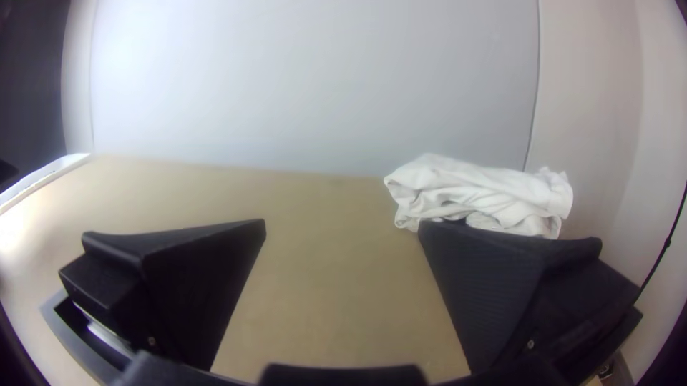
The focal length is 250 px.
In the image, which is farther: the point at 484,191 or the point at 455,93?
the point at 455,93

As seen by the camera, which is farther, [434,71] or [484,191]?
[434,71]

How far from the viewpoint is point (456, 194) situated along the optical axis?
1.086 ft

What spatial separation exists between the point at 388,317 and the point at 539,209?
22.6 centimetres

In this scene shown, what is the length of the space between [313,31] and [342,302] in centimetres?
60.5

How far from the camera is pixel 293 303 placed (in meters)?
0.23

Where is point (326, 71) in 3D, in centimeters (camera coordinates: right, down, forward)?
(-4.5, -23.9, 60.5)

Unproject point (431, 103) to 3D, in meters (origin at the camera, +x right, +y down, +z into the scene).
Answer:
(0.232, -0.162, 0.615)

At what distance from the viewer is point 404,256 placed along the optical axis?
0.31 m

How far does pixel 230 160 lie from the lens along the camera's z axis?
69.4 centimetres

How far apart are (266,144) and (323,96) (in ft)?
0.70

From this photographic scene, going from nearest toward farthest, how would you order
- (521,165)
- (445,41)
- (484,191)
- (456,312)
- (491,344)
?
(491,344)
(456,312)
(484,191)
(445,41)
(521,165)

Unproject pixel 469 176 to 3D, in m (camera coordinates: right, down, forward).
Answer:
(0.177, 0.018, 0.315)

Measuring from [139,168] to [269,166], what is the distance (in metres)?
0.40

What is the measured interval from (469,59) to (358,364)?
70.3 centimetres

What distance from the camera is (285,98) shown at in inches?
24.84

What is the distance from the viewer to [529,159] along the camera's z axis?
2.106 feet

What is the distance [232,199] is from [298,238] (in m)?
0.17

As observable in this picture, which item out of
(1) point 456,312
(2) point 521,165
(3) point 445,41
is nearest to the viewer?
(1) point 456,312

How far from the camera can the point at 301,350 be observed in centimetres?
17.0

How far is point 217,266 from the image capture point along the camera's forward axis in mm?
66

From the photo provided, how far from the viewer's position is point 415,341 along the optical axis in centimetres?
18.2

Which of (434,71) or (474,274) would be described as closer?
(474,274)
